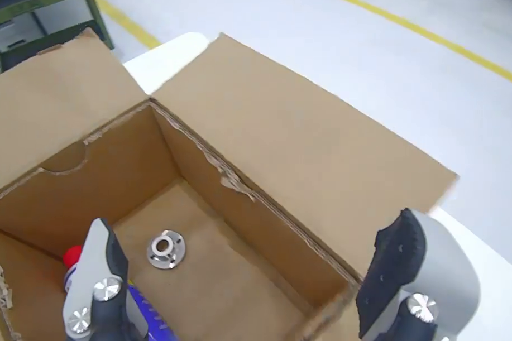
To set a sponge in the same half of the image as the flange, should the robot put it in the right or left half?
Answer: left
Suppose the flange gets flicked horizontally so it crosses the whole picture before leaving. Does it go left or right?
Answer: right
